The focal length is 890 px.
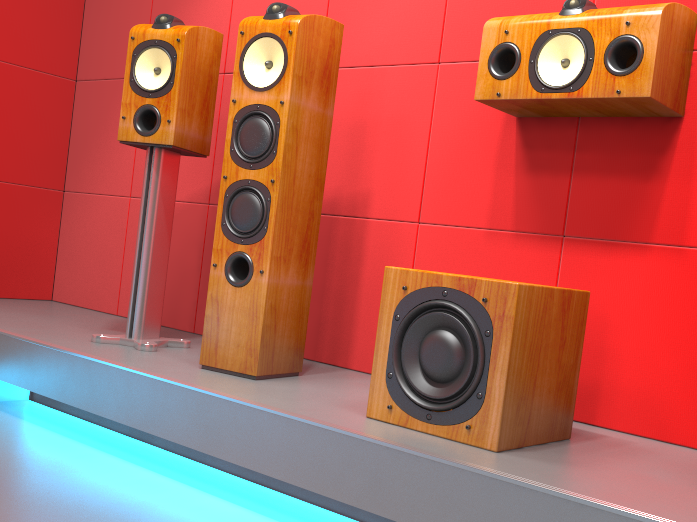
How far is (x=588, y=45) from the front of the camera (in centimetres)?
220

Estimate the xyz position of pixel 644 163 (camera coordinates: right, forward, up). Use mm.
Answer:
(778, 2319, 256)

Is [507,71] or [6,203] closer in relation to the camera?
[507,71]

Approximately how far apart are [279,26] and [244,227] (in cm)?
56

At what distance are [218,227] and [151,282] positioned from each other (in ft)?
1.52

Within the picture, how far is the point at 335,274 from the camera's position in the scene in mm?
2983

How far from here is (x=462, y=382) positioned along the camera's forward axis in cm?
191

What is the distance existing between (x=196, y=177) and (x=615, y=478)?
2214 millimetres

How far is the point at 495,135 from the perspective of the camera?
262cm

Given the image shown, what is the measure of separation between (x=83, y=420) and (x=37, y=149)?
1.60 metres

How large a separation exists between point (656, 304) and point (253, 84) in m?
1.24

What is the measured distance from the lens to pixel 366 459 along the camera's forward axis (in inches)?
72.5

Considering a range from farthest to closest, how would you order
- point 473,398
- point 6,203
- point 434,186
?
point 6,203 > point 434,186 > point 473,398

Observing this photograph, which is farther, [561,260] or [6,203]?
[6,203]

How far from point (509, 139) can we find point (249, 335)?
3.08ft

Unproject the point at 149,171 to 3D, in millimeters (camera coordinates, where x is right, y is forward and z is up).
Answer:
(-633, 2860, 284)

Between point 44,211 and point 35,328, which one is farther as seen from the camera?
point 44,211

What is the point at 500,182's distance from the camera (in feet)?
8.52

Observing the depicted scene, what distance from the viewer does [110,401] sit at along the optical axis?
2.42 meters

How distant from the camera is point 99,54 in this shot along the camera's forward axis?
3969 mm

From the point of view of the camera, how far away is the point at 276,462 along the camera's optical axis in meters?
2.01

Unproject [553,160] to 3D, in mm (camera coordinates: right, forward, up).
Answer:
(577, 2490, 282)

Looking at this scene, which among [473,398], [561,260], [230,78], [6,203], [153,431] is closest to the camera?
[473,398]
